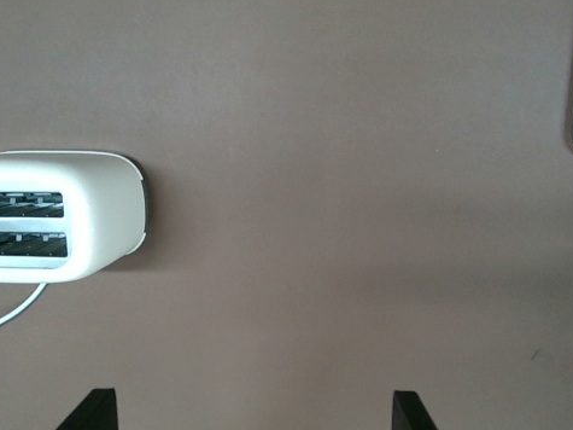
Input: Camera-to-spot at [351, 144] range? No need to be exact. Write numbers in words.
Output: Sixty centimetres.
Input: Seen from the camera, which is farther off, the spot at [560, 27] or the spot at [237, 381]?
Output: The spot at [237, 381].
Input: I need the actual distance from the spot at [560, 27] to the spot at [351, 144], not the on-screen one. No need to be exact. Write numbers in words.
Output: Twenty-eight centimetres.
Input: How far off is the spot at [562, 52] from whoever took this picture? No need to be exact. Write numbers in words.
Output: Fifty-seven centimetres.
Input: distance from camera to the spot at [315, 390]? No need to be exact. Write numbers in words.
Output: Sixty-six centimetres.
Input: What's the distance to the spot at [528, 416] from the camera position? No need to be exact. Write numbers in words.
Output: Sixty-five centimetres.
